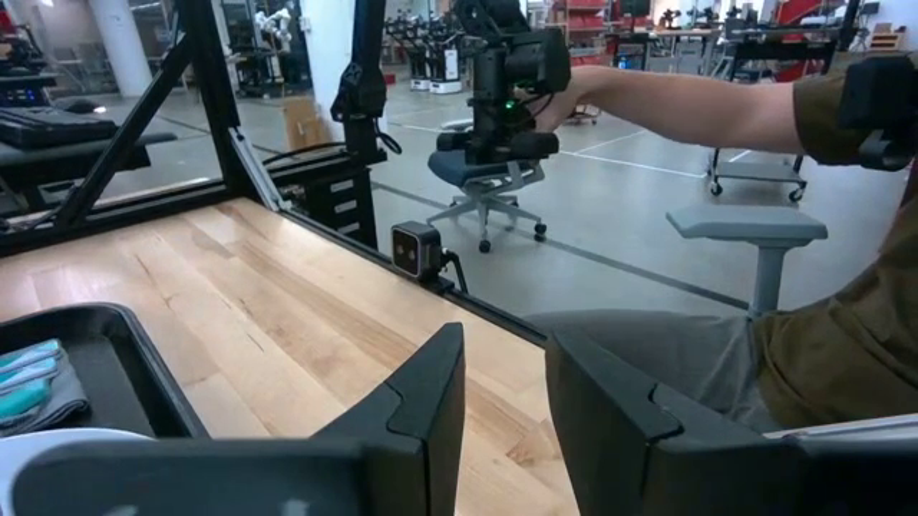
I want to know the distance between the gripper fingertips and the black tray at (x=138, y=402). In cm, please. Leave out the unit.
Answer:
32.1
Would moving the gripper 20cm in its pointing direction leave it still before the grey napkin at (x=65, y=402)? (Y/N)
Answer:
N.
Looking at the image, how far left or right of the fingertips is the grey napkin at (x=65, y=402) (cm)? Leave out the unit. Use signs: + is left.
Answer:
27.4
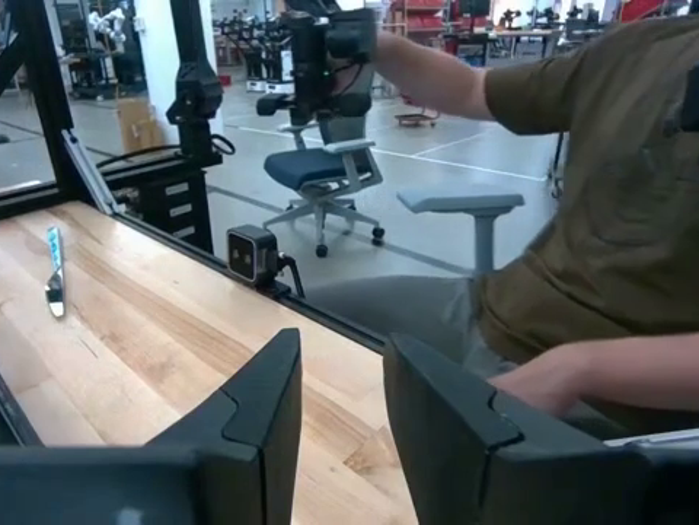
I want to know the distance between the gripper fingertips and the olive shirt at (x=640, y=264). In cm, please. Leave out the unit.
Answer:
42.9
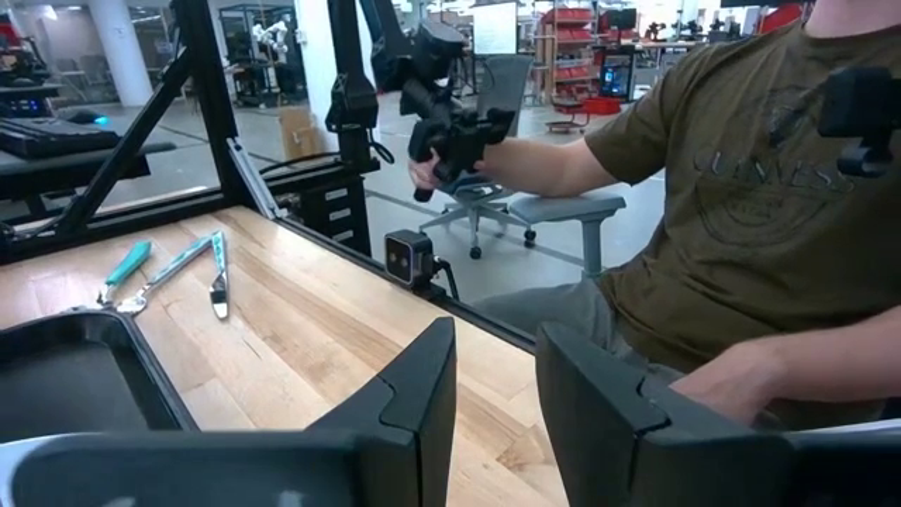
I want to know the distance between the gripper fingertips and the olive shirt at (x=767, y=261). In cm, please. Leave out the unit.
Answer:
43.5
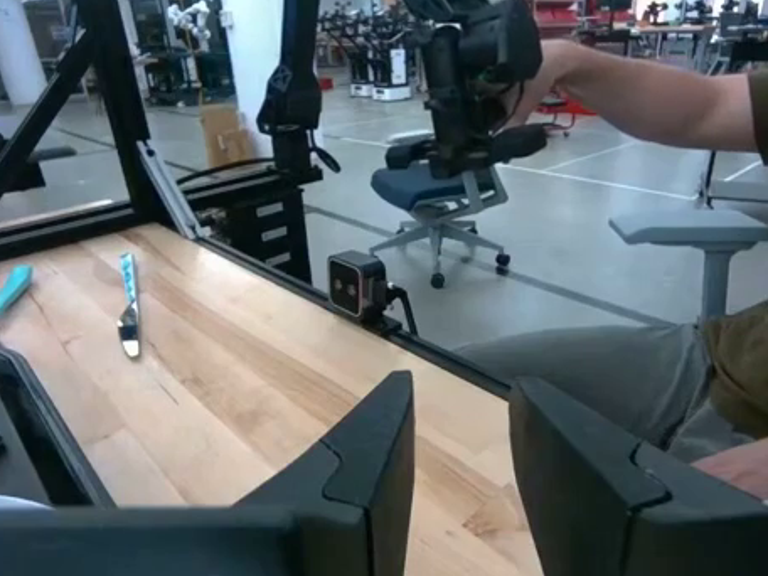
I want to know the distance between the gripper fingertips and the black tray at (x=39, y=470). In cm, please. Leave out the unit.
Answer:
31.1
